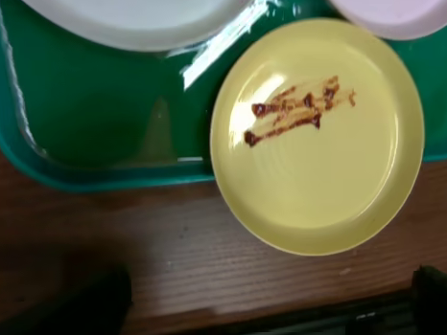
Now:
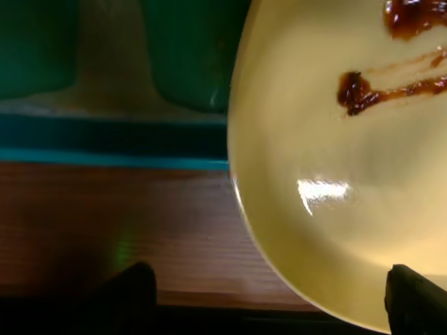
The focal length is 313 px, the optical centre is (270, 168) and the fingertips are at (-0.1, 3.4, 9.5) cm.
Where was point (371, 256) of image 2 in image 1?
[283, 222]
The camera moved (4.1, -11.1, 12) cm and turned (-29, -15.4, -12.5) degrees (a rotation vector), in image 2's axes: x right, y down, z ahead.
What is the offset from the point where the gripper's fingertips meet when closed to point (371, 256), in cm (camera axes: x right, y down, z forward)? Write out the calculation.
Same point in image 1: (283, 222)
Lens distortion: small
Without the rotation = (283, 222) rotated by (29, 15.4, 12.5) degrees = (379, 70)
Shift in y = 70 - 256 = -186 px
Pixels from centre = 70 - 168 = -98 px
Depth = (focal length · move down - pixels from centre · move ahead) / shift = (313 · (-11.1) - (-98) · 12) / (-186) = (-3474.3 - (-1176)) / (-186) = -2298.3 / (-186) = 12.4 cm
Right of the camera = (x - centre x) · depth / focal length = (371 - 270) · 12.4 / 313 = 4.0 cm
Down from the camera = (y - centre y) · depth / focal length = (256 - 168) · 12.4 / 313 = 3.5 cm
Offset = (right, down, depth) - fingertips = (4.0, 3.5, 12.4) - (-0.1, 3.4, 9.5) = (4.1, 0.1, 2.9) cm
Between the fingers? no
